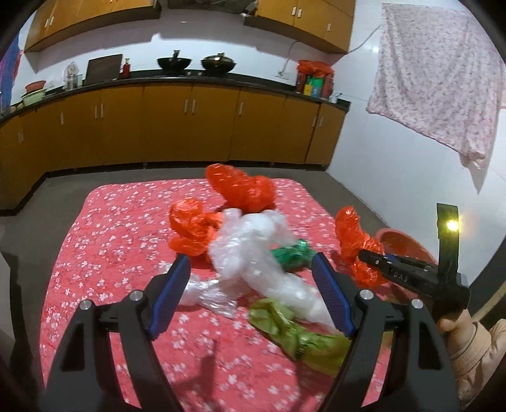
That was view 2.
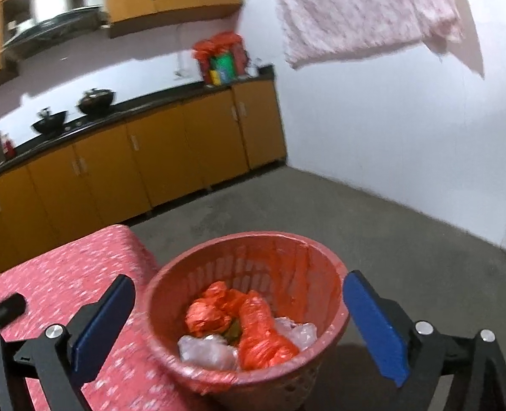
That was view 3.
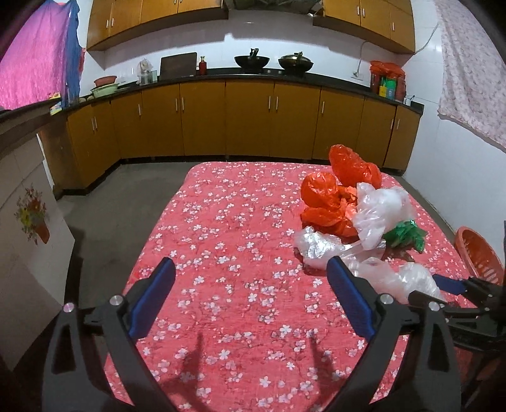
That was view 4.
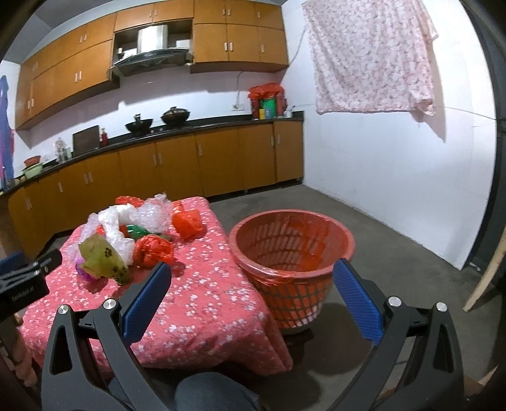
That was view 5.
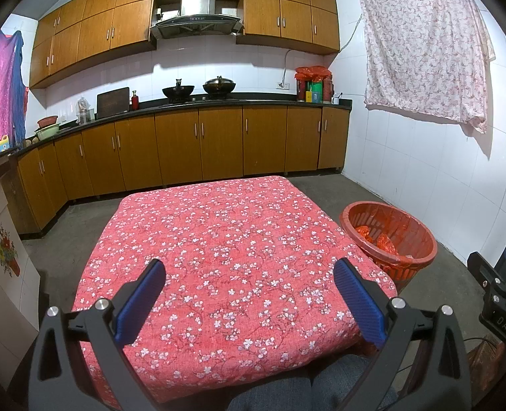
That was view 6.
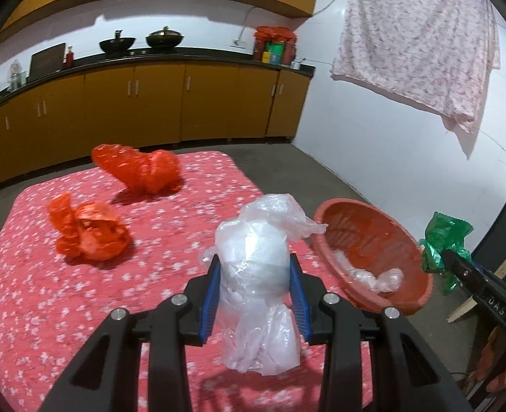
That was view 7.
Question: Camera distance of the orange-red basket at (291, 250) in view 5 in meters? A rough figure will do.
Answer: 0.6 m

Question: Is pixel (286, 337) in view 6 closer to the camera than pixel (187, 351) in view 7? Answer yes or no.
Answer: no

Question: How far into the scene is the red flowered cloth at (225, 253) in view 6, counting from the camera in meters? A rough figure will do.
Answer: 0.4 m

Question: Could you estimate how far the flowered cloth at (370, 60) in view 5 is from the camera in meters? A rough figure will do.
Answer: 0.9 m

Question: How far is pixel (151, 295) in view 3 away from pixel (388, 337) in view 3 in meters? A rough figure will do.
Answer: 0.3 m

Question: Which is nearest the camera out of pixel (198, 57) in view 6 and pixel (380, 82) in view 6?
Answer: pixel (380, 82) in view 6

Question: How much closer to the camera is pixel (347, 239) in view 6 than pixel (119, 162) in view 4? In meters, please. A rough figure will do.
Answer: 1.3 m

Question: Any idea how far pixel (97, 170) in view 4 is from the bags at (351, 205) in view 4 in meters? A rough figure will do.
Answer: 1.9 m

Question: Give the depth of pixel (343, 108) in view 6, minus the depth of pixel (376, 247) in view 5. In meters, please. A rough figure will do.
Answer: 0.8 m

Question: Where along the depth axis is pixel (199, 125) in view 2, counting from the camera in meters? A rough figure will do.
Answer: 1.4 m

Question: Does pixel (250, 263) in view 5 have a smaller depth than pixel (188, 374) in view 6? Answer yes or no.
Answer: no

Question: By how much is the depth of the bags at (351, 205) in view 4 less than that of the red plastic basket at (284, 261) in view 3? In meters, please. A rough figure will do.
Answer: 0.2 m

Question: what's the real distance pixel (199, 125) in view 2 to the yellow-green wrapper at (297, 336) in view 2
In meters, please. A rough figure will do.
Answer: 1.5 m

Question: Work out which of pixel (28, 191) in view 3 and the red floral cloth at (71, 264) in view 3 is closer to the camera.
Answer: the red floral cloth at (71, 264) in view 3

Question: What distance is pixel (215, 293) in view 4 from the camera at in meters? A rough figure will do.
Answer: 0.2 m

